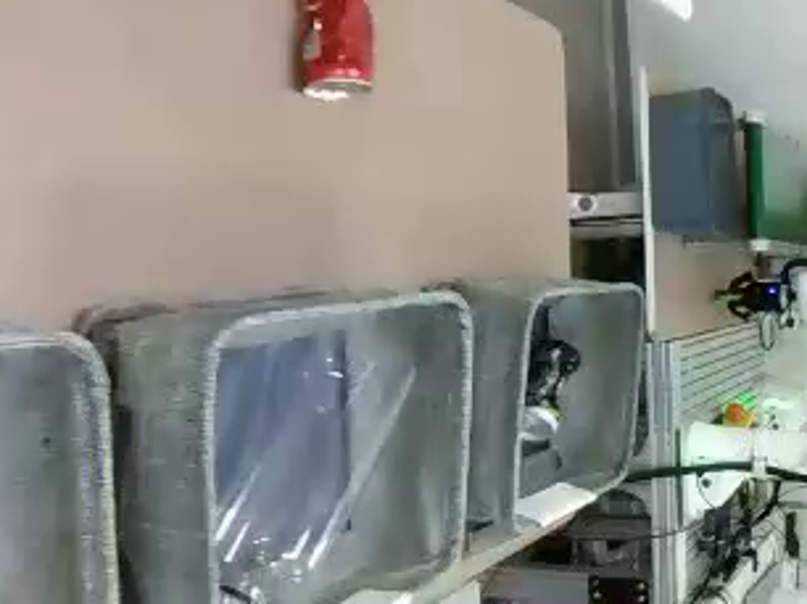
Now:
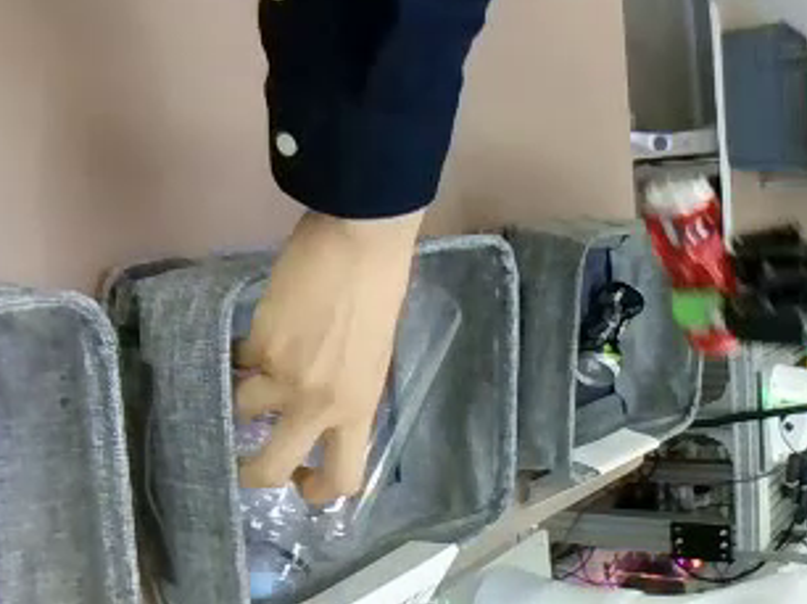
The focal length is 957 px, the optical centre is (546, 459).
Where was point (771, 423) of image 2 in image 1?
[689, 479]
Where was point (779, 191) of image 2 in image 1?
[699, 252]
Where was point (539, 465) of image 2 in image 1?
[483, 517]
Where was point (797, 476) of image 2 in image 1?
[713, 531]
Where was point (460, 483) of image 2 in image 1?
[411, 534]
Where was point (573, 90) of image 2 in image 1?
[518, 152]
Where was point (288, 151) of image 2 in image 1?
moved
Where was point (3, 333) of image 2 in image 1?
out of view
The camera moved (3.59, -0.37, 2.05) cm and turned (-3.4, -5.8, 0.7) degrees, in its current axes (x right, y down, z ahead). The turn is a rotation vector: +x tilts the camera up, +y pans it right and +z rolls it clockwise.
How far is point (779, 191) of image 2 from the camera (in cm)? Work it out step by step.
Match in image 1: (699, 252)
Lens distortion: too large to triangulate
Estimated depth ≈ 203.9 cm
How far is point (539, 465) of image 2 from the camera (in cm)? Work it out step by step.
Match in image 1: (483, 517)
Lens distortion: small
With the camera's turn undone = (483, 517) rotated by (3.4, 5.8, -0.7) degrees = (580, 460)
Disparity in x = 580 - 539 = 41 px
Pixels from centre = 580 - 546 = 34 px
Depth = (focal length · move right - pixels from centre · move ahead) / disparity = (957 · 3.59 - 34 · 2.05) / 41 = (3435.63 - 69.7) / 41 = 3365.93 / 41 = 82.1 cm
